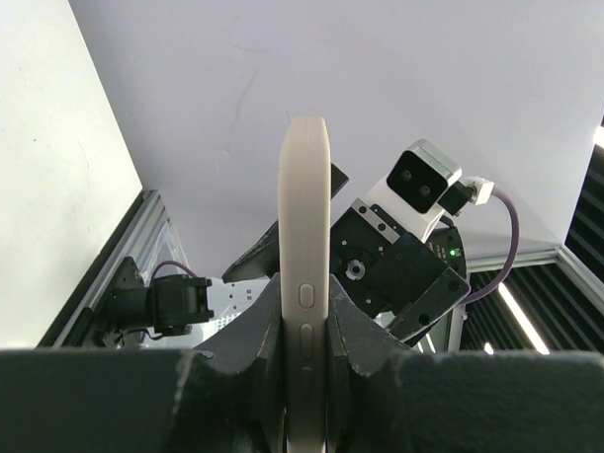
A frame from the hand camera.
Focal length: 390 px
The range from the camera to the spot at <246, 413> is 0.055 metres.
Measured from the camera, the spot at <264, 174> is 0.809 metres away.
In camera coordinates, the spot at <71, 157> has a depth of 0.544 metres.
The spot at <448, 24> is at a depth of 0.655 metres.
In this image, the depth of the spot at <290, 98> is roughly 0.724 metres.
